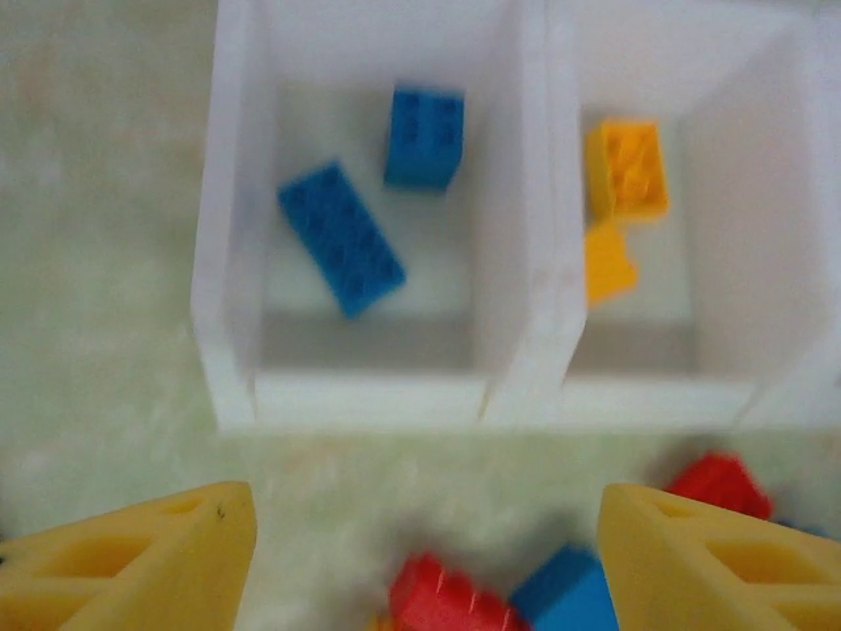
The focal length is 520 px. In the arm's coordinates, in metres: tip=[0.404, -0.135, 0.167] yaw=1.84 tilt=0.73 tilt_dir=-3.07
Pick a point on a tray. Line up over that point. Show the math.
Tray: pixel (528, 263)
Spot straight below the gripper: (372, 443)
Gap right in the image ≈ 0.048 m
Gap up in the image ≈ 0.065 m
Image right, in the arm's axes = (cos(yaw), sin(yaw)) = (cos(1.84), sin(1.84)) = (-0.266, 0.964)
Image up, in the arm's axes = (-sin(yaw), cos(yaw)) = (-0.964, -0.266)
Move = gap right * image right + gap up * image up = 0.048 * (-0.266, 0.964) + 0.065 * (-0.964, -0.266) = (-0.075, 0.029) m
New position = tip + move = (0.404, -0.135) + (-0.075, 0.029) = (0.329, -0.106) m
Length of the move = sqrt((-0.075)^2 + 0.029^2) = 0.080 m
Lined up already (within 0.02 m)? 0.080 >= 0.02, so no
